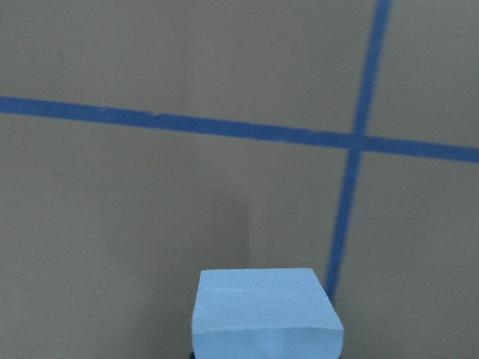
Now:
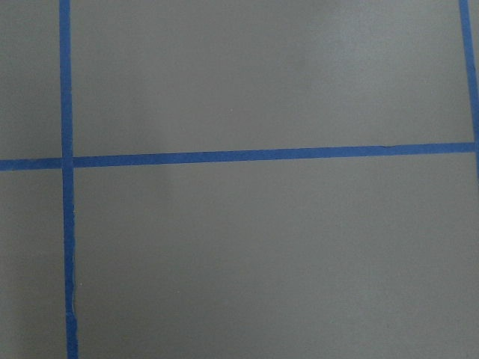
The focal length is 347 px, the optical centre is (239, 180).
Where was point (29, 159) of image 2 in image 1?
[308, 130]
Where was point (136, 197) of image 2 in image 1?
[434, 202]
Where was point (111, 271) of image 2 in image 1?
[385, 291]
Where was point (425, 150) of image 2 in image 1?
out of view
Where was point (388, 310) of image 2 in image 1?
out of view
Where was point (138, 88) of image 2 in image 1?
[467, 51]
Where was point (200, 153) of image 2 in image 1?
out of view
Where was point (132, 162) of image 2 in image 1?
[439, 155]
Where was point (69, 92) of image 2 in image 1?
[376, 41]
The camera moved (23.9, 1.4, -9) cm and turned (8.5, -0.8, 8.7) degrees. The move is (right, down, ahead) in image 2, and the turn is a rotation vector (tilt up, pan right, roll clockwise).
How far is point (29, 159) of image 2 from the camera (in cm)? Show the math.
Same point in image 1: (308, 130)
Lens distortion: small
Corrected for the turn = (308, 130) rotated by (-8.5, 0.8, -8.7) degrees = (308, 171)
Disparity in x = 308 - 29 = 279 px
Pixels from centre = 308 - 239 = 69 px
Depth = (focal length * move right - pixels from centre * move ahead) / disparity = (347 * 23.9 - 69 * (-9)) / 279 = (8293.3 - (-621)) / 279 = 8914.3 / 279 = 32.0 cm
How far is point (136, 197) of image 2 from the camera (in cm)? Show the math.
Same point in image 1: (434, 202)
Lens distortion: small
Corrected for the turn = (434, 202) rotated by (-8.5, 0.8, -8.7) degrees = (448, 224)
Disparity in x = 448 - 136 = 312 px
Pixels from centre = 448 - 239 = 209 px
Depth = (focal length * move right - pixels from centre * move ahead) / disparity = (347 * 23.9 - 209 * (-9)) / 312 = (8293.3 - (-1881)) / 312 = 10174.3 / 312 = 32.6 cm
